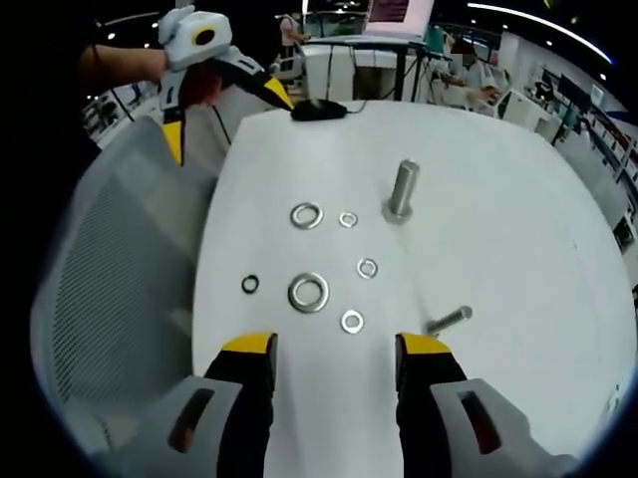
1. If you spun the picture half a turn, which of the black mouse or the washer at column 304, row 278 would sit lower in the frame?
The black mouse
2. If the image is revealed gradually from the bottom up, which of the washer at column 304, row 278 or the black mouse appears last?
The black mouse
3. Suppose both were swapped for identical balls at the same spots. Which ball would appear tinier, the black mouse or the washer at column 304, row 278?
The black mouse
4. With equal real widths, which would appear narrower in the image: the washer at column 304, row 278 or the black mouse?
The black mouse
